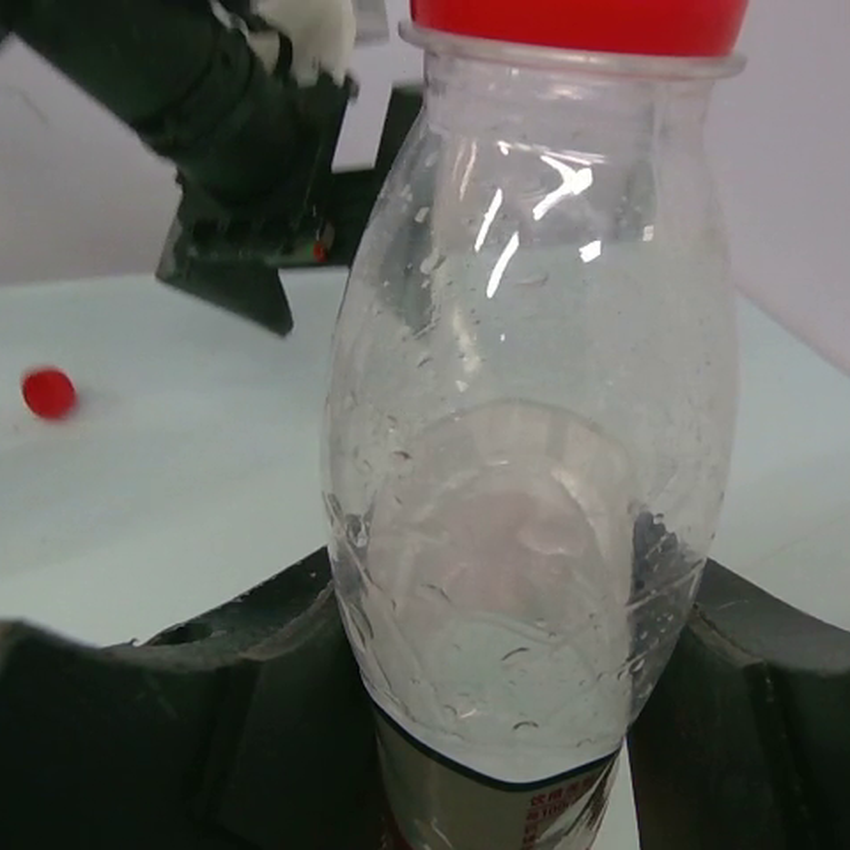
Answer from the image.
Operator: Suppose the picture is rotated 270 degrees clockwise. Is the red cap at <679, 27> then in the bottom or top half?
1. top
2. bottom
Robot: 1
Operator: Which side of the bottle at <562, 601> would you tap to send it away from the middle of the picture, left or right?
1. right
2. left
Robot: 2
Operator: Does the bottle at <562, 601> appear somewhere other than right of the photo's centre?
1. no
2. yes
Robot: 1
